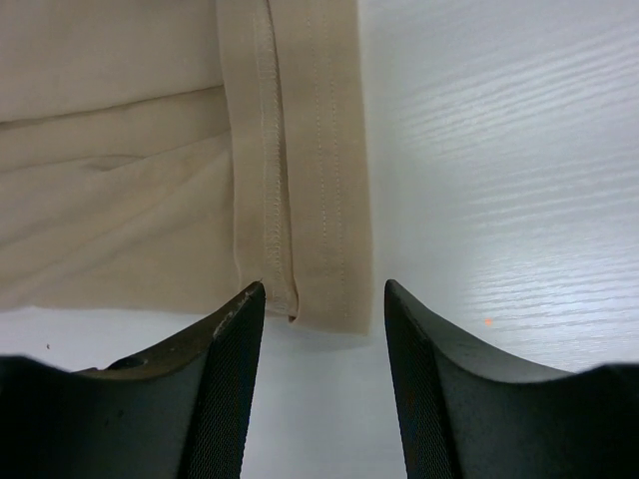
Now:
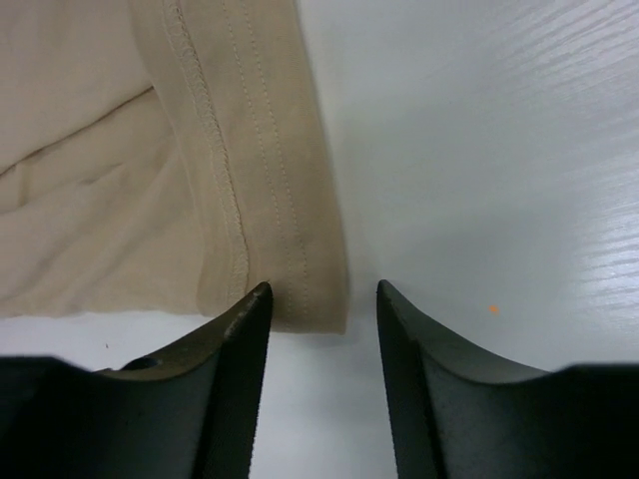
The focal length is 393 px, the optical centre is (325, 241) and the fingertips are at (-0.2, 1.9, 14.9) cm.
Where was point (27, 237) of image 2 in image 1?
out of view
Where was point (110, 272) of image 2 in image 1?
[98, 264]
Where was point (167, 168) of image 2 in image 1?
[210, 169]
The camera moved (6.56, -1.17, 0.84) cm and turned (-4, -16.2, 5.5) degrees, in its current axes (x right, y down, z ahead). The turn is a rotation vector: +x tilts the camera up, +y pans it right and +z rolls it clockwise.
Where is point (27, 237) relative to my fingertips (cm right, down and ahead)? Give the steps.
Match in image 1: out of view, so can't triangulate
Estimated depth ≈ 25.6 cm
Right of the camera ≈ -19.7 cm
Down from the camera ≈ -0.3 cm
From the fingertips = (right, down, depth) - fingertips = (-19.7, -0.3, 25.6) - (-0.2, 1.9, 14.9) = (-19.5, -2.2, 10.7) cm
Between the fingers? no
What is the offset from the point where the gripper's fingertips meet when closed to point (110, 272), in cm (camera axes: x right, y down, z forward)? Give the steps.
Match in image 1: (98, 264)
Lens distortion: small
Corrected for the turn = (98, 264) rotated by (4, 16.2, -5.5) degrees = (230, 250)
Shift in x = 230 - 110 = 120 px
Pixels from centre = 230 - 325 = -95 px
Depth = (focal length · move right - pixels from centre · move ahead) / shift = (393 · 6.56 - (-95) · 0.84) / 120 = (2578.08 - (-79.8)) / 120 = 2657.88 / 120 = 22.1 cm
Right of the camera ≈ -12.2 cm
Down from the camera ≈ 1.8 cm
From the fingertips = (right, down, depth) - fingertips = (-12.2, 1.8, 22.1) - (-0.2, 1.9, 14.9) = (-12.0, -0.1, 7.2) cm
Between the fingers? no
